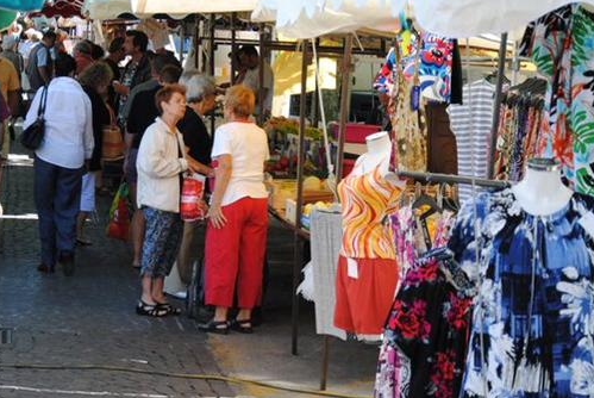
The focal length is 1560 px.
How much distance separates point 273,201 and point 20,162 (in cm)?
1148

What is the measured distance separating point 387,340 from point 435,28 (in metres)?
1.81

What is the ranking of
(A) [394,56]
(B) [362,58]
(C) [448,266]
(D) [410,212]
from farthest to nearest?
(B) [362,58] → (A) [394,56] → (D) [410,212] → (C) [448,266]

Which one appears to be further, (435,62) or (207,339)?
(207,339)

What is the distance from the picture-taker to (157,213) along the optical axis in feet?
38.4

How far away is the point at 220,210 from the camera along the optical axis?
11.2 meters

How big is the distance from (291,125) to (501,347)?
9.43m

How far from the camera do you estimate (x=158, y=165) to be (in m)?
11.6

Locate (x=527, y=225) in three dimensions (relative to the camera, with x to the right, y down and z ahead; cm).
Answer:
(81, 9, 550)

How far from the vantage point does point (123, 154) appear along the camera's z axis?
50.9ft

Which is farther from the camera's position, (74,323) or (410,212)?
(74,323)

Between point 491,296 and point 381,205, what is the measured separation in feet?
10.0

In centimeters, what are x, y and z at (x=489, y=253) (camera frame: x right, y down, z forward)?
(68, 19, 552)

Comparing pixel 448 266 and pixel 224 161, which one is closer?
pixel 448 266

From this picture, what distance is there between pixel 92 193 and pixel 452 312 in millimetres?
8454

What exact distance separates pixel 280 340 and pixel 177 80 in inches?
136

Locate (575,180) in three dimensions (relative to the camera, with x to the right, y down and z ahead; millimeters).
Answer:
(1186, -79, 6700)

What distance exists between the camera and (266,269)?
1260 centimetres

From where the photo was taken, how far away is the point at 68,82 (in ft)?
43.5

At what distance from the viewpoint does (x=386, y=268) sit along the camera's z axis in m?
8.60

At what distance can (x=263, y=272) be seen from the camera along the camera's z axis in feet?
39.9

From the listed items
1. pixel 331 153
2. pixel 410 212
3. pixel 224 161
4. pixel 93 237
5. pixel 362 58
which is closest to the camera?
pixel 410 212

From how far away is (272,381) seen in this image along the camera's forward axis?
10.0 m
